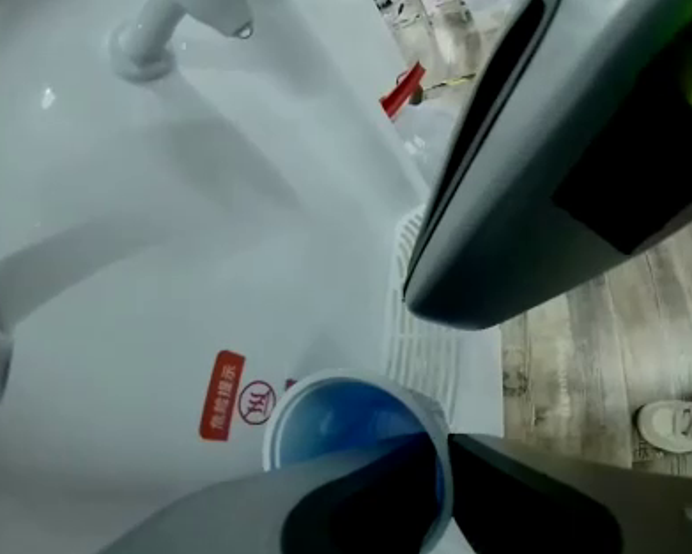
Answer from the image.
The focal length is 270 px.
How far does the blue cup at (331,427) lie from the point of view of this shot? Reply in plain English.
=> Close to 4.6 inches.
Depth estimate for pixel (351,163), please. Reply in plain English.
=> It's roughly 7.3 inches from the lens.
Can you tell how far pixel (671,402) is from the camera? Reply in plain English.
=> Maybe 8.1 inches.
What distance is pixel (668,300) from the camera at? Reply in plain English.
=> Roughly 11.5 inches.
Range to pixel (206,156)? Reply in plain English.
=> Depth: 4.4 inches.
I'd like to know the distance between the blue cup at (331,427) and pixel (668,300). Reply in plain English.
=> Looks like 27.3 inches.
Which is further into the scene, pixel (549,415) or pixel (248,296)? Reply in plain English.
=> pixel (549,415)
